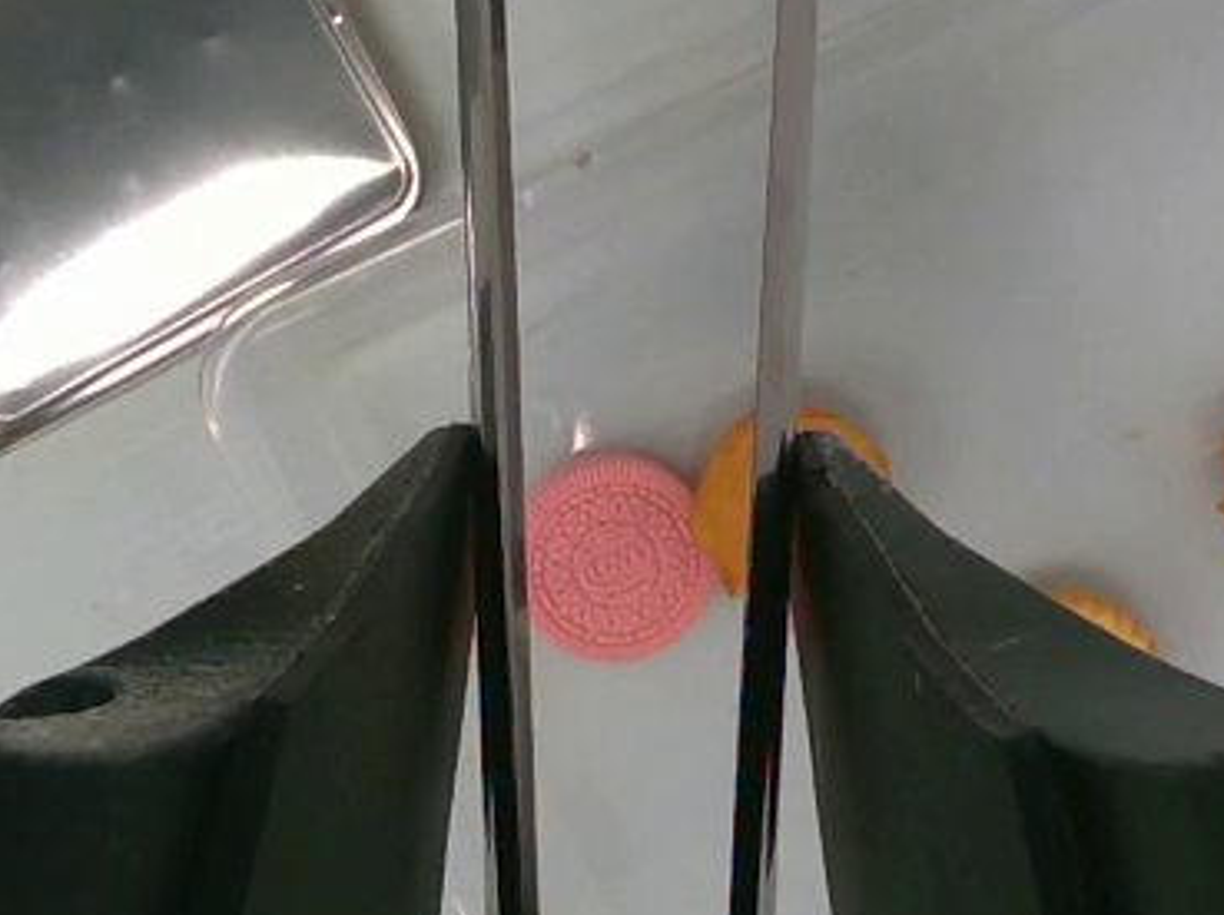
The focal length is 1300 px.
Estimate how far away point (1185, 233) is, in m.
0.276
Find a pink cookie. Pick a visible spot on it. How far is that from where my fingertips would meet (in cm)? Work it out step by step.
Where the fingertips would meet: pixel (631, 458), depth ≈ 14.9 cm
Pink cookie: pixel (621, 581), depth ≈ 27.4 cm
Ahead = object depth - fingertip depth = 27.4 - 14.9 = 12.5 cm
Right of the fingertips ≈ -0.3 cm
Down from the fingertips ≈ 4.0 cm
Total distance = sqrt(ahead^2 + right^2 + down^2) = sqrt(12.5^2 + (-0.3)^2 + 4.0^2) = 13.1 cm
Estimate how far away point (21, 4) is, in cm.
26.4
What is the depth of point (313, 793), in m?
0.077
